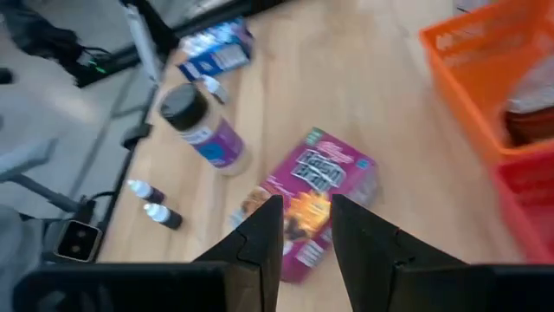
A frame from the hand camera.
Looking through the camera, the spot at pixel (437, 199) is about 0.231 m away.
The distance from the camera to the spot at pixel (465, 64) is 0.284 m.
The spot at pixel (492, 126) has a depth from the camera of 0.244 m.
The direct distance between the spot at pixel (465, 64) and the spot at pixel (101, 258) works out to 0.474 m.
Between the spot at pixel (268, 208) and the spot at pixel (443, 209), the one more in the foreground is the spot at pixel (268, 208).
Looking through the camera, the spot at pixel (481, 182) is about 0.224 m away.
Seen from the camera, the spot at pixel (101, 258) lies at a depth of 0.347 m.
